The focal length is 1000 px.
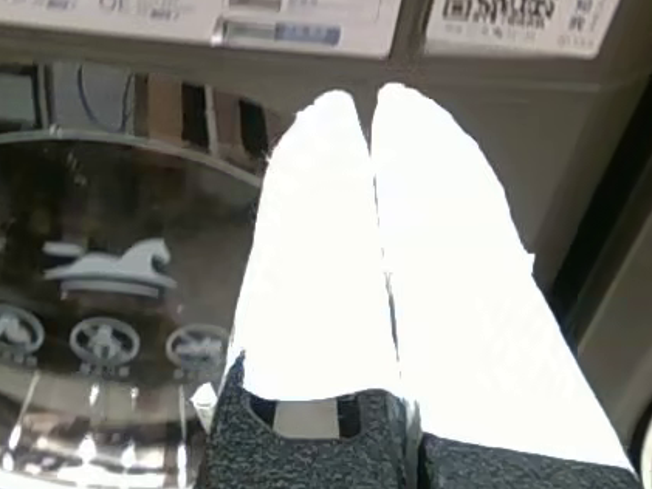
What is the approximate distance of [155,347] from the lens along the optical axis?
805 mm

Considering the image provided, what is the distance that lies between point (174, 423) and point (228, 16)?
44.8cm

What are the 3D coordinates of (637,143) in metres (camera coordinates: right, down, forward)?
(0.209, -0.069, 0.684)

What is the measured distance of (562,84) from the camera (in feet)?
1.956

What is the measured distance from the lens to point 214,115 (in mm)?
611

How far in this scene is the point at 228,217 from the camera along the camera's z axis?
2.281 feet

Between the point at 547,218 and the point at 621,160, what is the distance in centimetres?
6.9

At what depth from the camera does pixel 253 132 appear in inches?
24.52

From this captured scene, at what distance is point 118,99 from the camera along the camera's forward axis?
1.971 ft

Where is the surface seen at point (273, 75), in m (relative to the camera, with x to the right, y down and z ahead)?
(-0.030, -0.098, 0.576)

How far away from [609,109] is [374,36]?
16.4cm

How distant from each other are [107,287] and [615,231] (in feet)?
1.224

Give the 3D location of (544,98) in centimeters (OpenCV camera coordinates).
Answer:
(13.0, -8.8, 60.4)

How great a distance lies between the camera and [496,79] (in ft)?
1.937

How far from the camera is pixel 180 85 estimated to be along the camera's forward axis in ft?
1.937

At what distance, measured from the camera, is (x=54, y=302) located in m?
0.765
